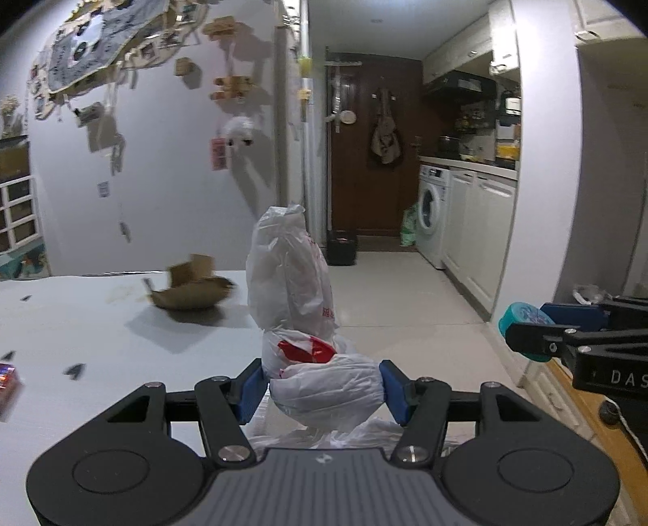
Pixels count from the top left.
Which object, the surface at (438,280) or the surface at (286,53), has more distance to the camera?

surface at (438,280)

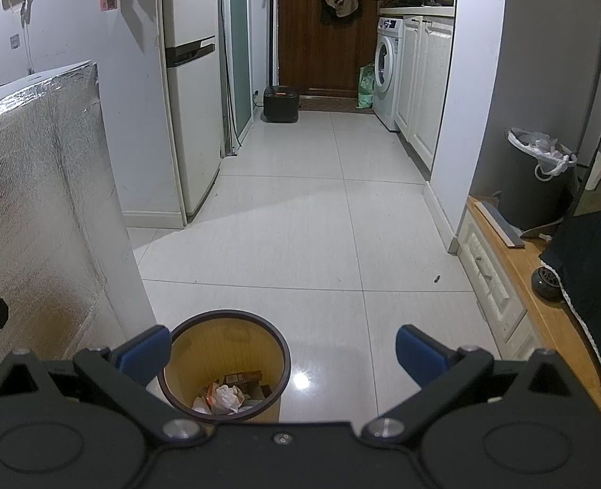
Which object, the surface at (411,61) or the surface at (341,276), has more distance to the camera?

surface at (411,61)

